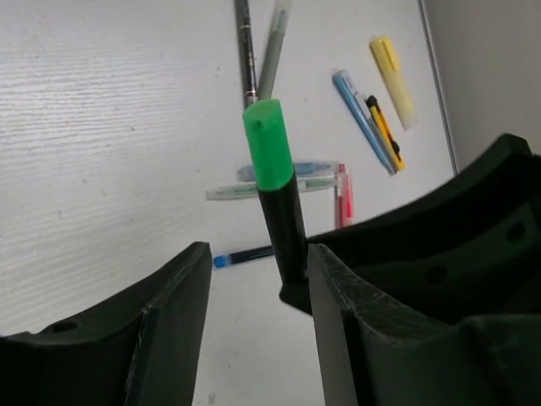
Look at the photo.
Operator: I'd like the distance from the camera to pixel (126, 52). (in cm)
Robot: 28.0
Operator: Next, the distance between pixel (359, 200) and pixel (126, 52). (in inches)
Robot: 10.7
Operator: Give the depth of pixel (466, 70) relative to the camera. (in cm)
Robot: 61.9
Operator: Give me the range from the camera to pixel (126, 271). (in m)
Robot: 0.266
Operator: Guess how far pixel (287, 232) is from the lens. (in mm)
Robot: 179
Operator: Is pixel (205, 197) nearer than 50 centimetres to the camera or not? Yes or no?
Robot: Yes.
